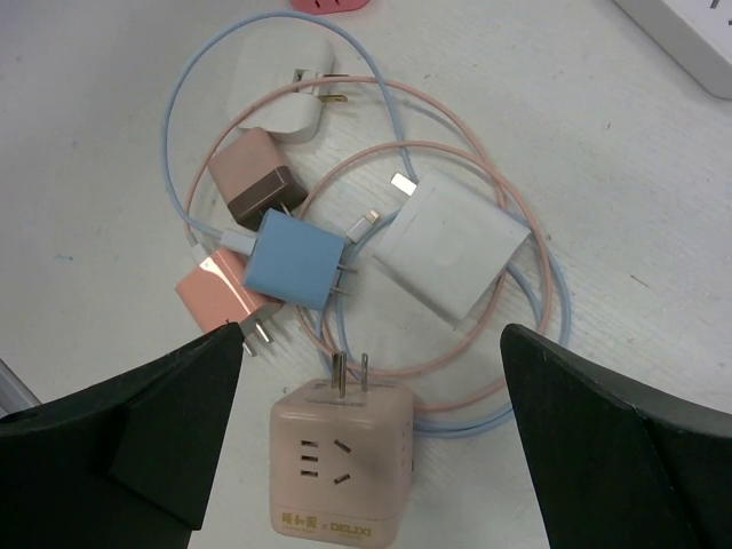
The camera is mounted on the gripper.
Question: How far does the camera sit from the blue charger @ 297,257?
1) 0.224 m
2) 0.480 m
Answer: 1

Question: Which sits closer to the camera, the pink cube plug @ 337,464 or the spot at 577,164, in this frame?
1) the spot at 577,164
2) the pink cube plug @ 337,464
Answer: 2

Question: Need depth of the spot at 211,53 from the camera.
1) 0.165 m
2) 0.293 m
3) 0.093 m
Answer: 2

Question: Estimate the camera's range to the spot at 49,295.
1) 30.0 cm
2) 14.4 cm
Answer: 1

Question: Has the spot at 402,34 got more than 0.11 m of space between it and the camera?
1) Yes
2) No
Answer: 1

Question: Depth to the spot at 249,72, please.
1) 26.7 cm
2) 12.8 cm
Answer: 1

